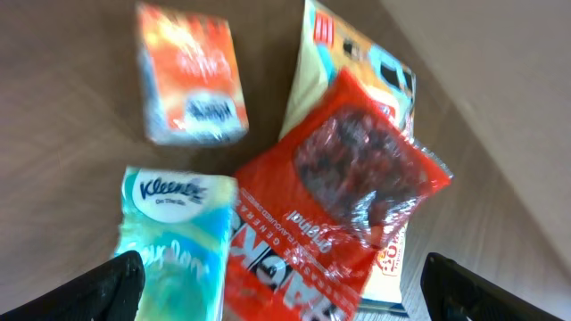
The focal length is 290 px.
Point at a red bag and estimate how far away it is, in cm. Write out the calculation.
Location: (335, 186)
Edges: (257, 157), (369, 268)
Span in pixels = sqrt((369 - 257)^2 + (268 - 157)^2) = 158 px
Real span ≈ 9.0 cm
Depth = focal length * real span / span in pixels = 290 * 9.0 / 158 = 16.5 cm
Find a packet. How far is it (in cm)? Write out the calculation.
Location: (194, 108)
Edges: (141, 78), (236, 68)
Span in pixels = sqrt((236 - 141)^2 + (78 - 68)^2) = 96 px
Real span ≈ 5.5 cm
Depth = focal length * real span / span in pixels = 290 * 5.5 / 96 = 16.6 cm
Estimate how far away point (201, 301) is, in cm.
12.6
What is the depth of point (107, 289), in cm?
7.6
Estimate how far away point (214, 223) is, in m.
0.14
